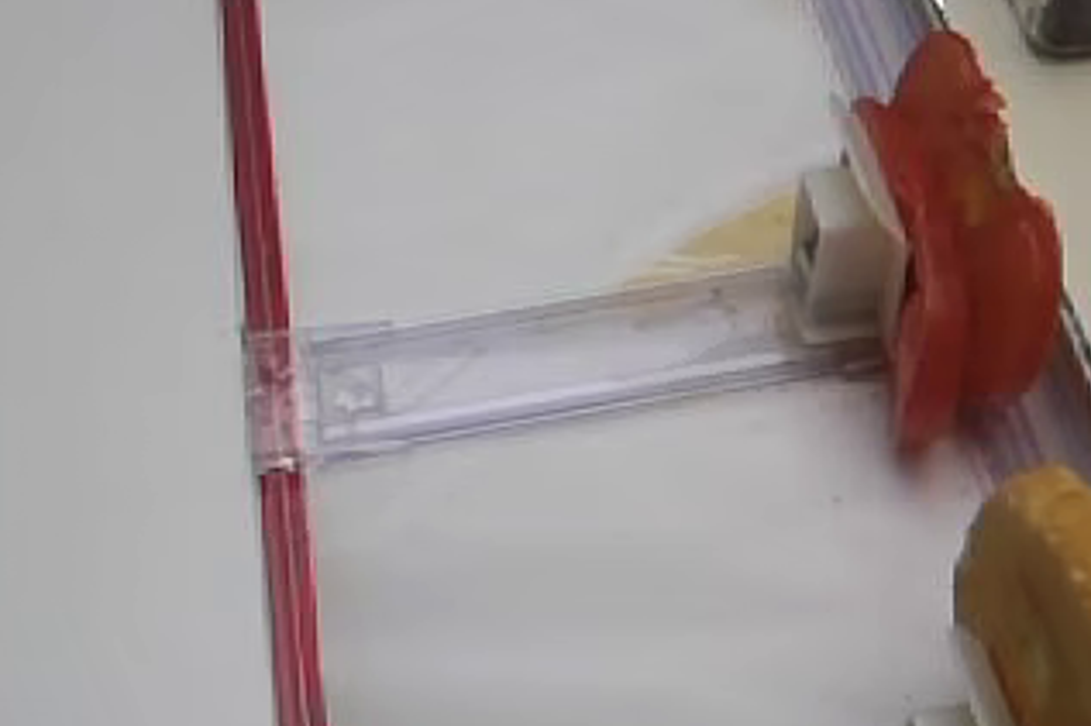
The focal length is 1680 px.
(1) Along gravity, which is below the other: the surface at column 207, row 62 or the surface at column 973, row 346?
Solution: The surface at column 207, row 62 is lower.
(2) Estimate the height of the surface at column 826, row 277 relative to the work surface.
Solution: Its height is 2.8cm.
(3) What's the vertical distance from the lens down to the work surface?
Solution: It's 32.7cm up.
